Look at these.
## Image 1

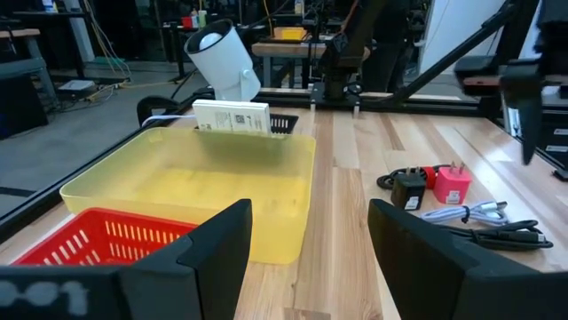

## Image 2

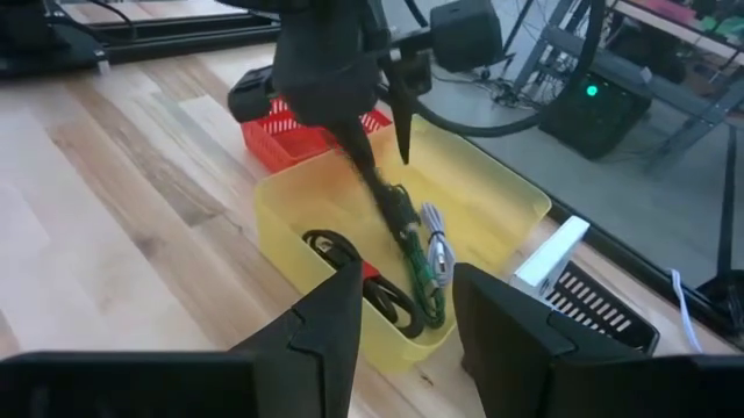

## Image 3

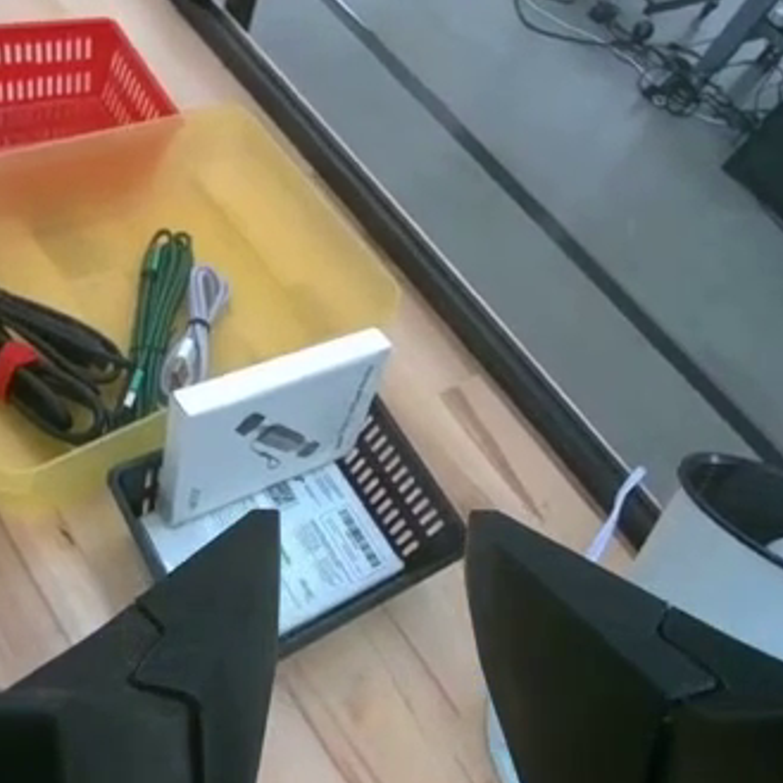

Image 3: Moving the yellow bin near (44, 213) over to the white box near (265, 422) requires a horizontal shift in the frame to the right.
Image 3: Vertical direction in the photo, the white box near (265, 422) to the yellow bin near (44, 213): up.
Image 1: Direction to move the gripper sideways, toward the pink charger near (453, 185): right.
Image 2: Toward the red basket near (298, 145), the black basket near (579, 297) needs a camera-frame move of 287 mm left, 162 mm up and 103 mm forward.
